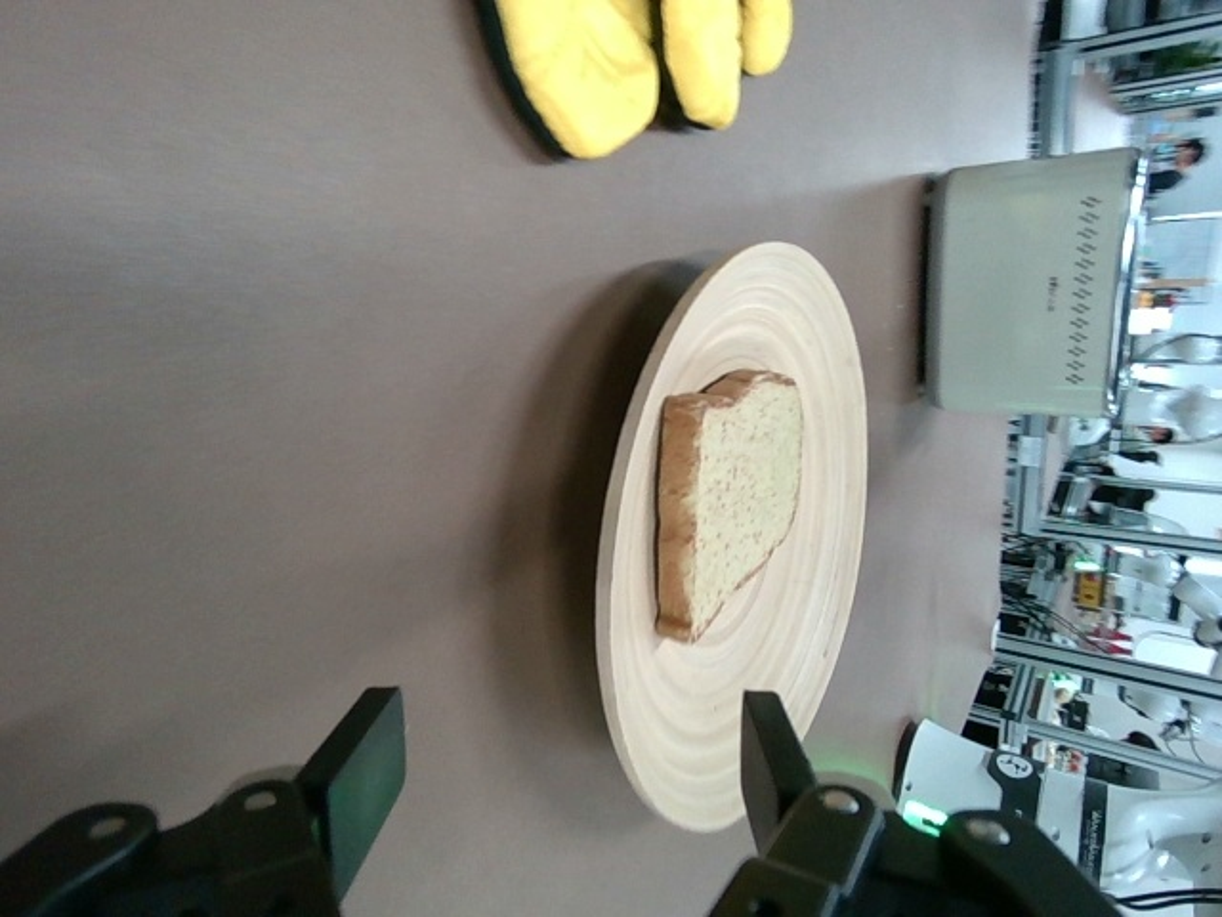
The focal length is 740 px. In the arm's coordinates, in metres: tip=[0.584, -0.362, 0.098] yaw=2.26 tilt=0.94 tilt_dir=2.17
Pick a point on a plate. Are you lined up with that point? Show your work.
Plate: pixel (766, 310)
Going straight down, the gripper lands at: (308, 644)
Gap right in the image ≈ 0.251 m
Gap up in the image ≈ 0.105 m
Image right, in the arm's axes = (cos(yaw), sin(yaw)) = (cos(2.26), sin(2.26)) = (-0.636, 0.772)
Image up, in the arm's axes = (-sin(yaw), cos(yaw)) = (-0.772, -0.636)
Move = gap right * image right + gap up * image up = 0.251 * (-0.636, 0.772) + 0.105 * (-0.772, -0.636) = (-0.241, 0.127) m
Goal = tip + move = (0.584, -0.362) + (-0.241, 0.127) = (0.343, -0.235) m
Distance to move = sqrt((-0.241)^2 + 0.127^2) = 0.272 m
Lined up (within 0.02 m)? 0.272 >= 0.02, so no
